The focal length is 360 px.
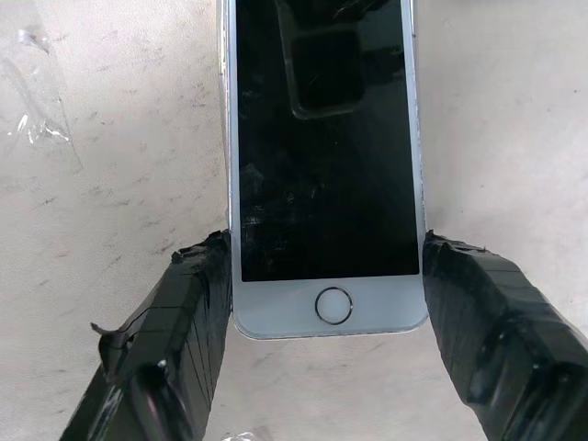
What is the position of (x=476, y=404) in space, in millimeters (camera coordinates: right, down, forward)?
(37, 36, 70)

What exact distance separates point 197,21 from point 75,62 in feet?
0.13

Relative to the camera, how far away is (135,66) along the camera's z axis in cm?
11.4

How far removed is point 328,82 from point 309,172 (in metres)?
0.03

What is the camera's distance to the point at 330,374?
0.385ft

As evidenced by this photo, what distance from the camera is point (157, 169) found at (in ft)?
0.38

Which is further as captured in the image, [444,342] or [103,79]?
[103,79]

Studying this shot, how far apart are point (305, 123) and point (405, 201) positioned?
0.114 feet

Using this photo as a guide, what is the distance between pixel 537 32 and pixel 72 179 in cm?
15.9

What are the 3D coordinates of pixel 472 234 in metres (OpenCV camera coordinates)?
(0.060, 0.005, 0.118)

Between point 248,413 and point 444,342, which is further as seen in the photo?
point 248,413

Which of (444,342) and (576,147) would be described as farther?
(576,147)

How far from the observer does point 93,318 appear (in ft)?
0.38

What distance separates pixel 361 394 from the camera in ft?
0.39

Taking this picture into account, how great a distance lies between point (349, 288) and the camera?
0.325 feet

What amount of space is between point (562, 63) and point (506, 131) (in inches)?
1.14

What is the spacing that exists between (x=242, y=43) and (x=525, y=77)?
0.305 feet

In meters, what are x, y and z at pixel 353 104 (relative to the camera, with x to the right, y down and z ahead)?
(0.018, -0.032, 0.099)

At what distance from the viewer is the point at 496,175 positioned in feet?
0.39

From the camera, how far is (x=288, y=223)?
3.90 inches

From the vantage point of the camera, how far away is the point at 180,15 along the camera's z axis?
11.3 centimetres
